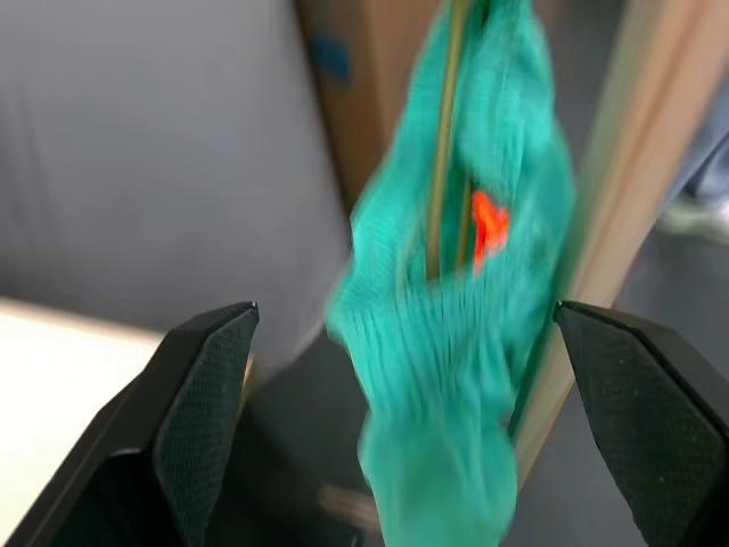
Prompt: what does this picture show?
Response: a green knit fabric item hanging between two black gripper fingers, with wood and grey surfaces around it.

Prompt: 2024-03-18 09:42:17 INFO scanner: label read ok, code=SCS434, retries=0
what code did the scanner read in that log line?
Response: SCS434

Prompt: Kindly provide the distance between the cloth at [457, 342] and pixel [590, 401].
Response: About 1.3 inches.

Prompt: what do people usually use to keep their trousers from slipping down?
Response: a belt

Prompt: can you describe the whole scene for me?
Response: a teal green ribbed knit fabric item hangs in the middle, with thin brass-coloured rods and a small bright orange-red bit near its opening. two black gripper fingers with textured pads sit on either side of the view. behind it there's a grey surface, some wooden pieces, a pale flat surface at the left and a dark floor, all rather blurry.

Prompt: What is the true 3D distance from pixel [638, 443] to pixel [475, 364]?
Response: About 2.1 inches.

Prompt: Camera-to-cloth at [457, 342] range?
Response: Somewhere near 4.6 inches.

Prompt: what is distance of pixel [603, 341] to the camera
Response: It's roughly 3.5 inches from the lens.

